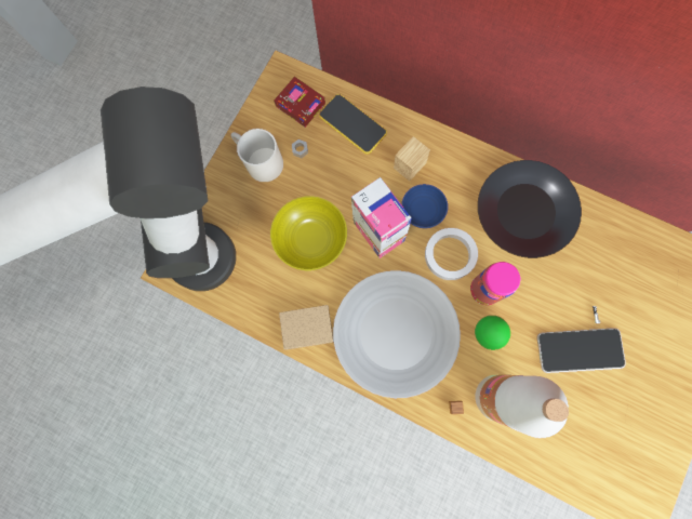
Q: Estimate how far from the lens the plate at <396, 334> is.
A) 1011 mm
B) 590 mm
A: A) 1011 mm
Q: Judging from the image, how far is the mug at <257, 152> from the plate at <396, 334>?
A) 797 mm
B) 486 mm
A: B) 486 mm
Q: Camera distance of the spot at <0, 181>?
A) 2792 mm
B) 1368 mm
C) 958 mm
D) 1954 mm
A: D) 1954 mm
